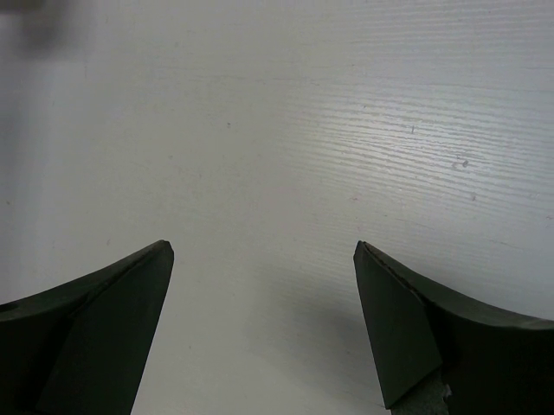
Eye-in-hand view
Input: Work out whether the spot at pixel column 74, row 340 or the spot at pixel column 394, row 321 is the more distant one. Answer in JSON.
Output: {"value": "spot at pixel column 394, row 321"}
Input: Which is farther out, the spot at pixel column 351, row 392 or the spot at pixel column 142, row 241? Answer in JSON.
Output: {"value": "spot at pixel column 142, row 241"}
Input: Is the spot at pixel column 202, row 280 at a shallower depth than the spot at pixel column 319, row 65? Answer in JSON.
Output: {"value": false}
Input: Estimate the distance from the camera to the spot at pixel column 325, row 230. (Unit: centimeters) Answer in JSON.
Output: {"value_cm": 25.8}
